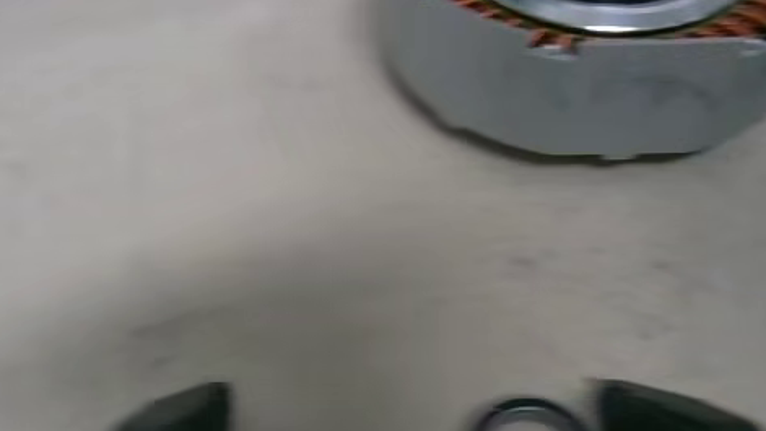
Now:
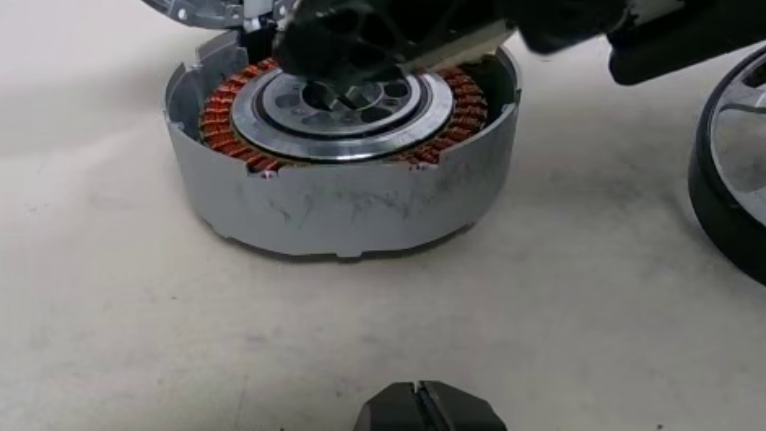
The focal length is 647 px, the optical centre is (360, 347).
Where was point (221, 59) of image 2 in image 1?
out of view
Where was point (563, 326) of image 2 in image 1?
out of view
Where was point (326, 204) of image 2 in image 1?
[618, 92]
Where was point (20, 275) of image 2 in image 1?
[208, 171]
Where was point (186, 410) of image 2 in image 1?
[466, 352]
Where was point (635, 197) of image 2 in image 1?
out of view
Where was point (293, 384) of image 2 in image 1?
[588, 322]
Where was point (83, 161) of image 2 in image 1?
[242, 23]
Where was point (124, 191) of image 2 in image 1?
[304, 63]
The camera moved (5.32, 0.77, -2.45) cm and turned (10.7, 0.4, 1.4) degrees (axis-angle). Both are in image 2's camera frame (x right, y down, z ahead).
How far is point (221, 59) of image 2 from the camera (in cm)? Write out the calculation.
Match in image 1: out of view, so can't triangulate
Depth ≈ 18.9 cm
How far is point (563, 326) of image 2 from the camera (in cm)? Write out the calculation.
Match in image 1: out of view, so can't triangulate
Depth ≈ 14.4 cm
